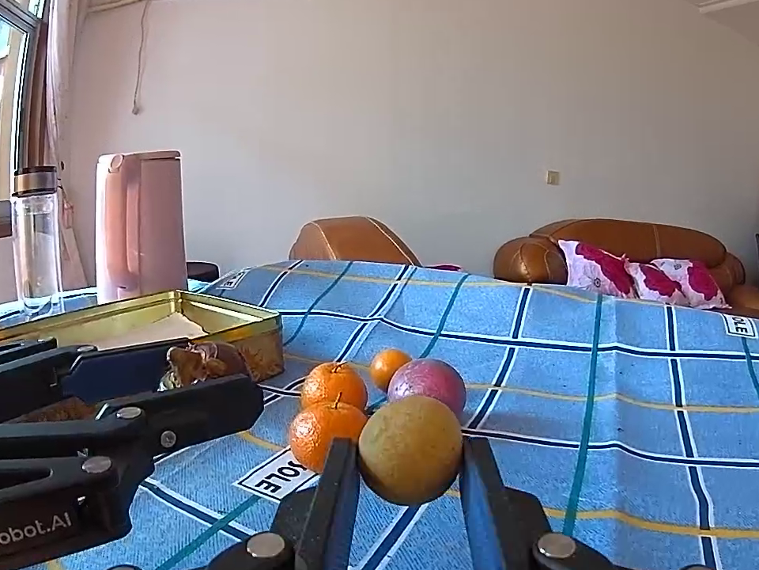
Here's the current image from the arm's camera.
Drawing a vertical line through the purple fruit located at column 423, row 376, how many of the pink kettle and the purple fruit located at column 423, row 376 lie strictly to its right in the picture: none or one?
None
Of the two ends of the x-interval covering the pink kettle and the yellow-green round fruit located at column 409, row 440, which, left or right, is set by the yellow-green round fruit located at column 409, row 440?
Right
